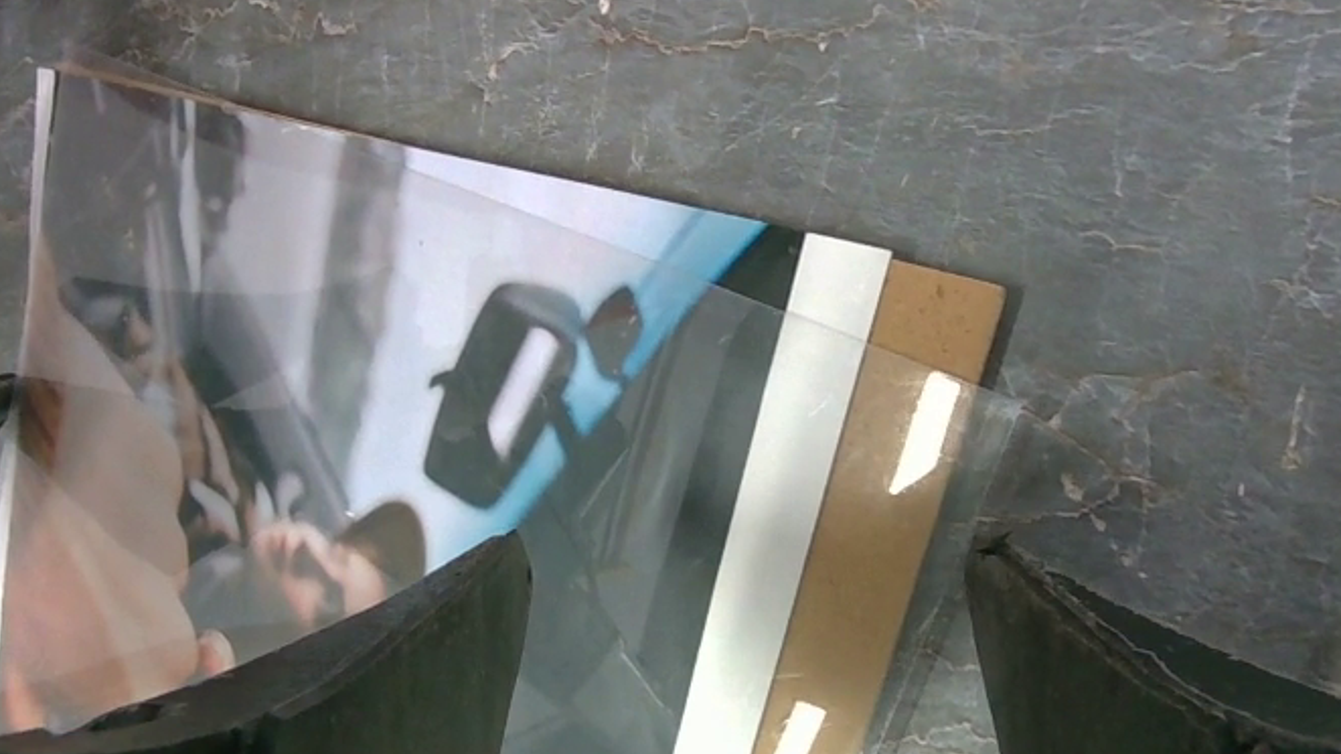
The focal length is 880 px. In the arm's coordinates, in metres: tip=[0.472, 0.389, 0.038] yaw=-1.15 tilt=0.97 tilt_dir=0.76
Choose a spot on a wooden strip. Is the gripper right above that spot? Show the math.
Wooden strip: pixel (934, 325)
Where the gripper would land: (790, 543)
Offset right in the image ≈ 0.027 m
Offset up in the image ≈ 0.039 m
Image right, in the arm's axes = (cos(yaw), sin(yaw)) = (cos(-1.15), sin(-1.15)) = (0.408, -0.913)
Image up, in the arm's axes = (-sin(yaw), cos(yaw)) = (0.913, 0.408)
Move = offset right × image right + offset up × image up = 0.027 × (0.408, -0.913) + 0.039 × (0.913, 0.408) = (0.047, -0.009) m
Goal = tip + move = (0.472, 0.389) + (0.047, -0.009) = (0.519, 0.380) m
Length of the move = √(0.047² + (-0.009)²) = 0.048 m
Lined up (within 0.02 m)? 0.048 ≥ 0.02, so no
